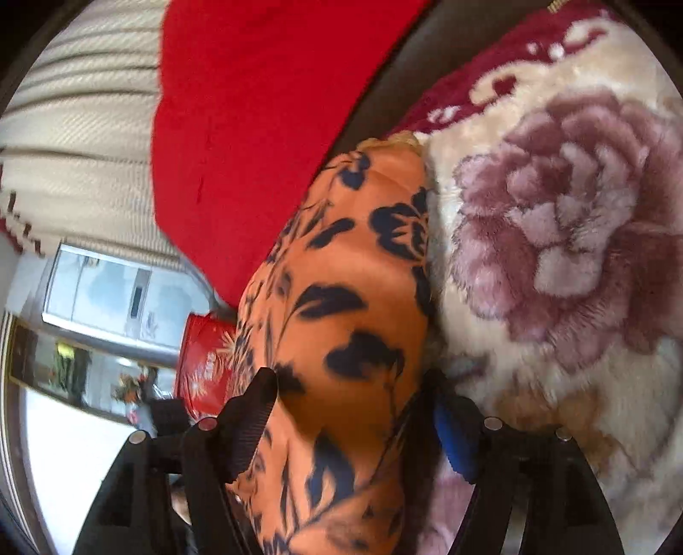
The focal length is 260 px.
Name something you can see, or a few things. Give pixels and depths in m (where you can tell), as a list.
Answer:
- window [102, 294]
- ribbed cream curtain [81, 141]
- red patterned tin [205, 363]: 0.707 m

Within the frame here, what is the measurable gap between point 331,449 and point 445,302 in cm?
9.7

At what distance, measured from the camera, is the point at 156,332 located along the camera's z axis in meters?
1.202

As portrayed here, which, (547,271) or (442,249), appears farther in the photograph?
(442,249)

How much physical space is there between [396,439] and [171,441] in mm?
91

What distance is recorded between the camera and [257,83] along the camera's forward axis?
0.842 ft

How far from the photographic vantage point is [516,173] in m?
0.110

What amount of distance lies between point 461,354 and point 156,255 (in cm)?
162.8

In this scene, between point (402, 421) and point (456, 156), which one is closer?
point (402, 421)

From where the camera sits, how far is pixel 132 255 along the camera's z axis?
114.6 cm

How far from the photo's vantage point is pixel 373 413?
10.2 cm

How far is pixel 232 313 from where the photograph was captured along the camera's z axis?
921 mm

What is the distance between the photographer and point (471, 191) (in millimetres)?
138

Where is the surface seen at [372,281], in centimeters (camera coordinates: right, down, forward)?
(1.2, -0.9, 12.2)

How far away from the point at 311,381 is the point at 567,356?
0.109 m

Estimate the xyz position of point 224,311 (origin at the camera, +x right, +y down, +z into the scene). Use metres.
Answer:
(-0.480, 0.043, 0.969)

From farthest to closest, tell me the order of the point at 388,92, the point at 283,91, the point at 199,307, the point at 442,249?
1. the point at 199,307
2. the point at 283,91
3. the point at 388,92
4. the point at 442,249

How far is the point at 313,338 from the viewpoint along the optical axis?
11.6cm
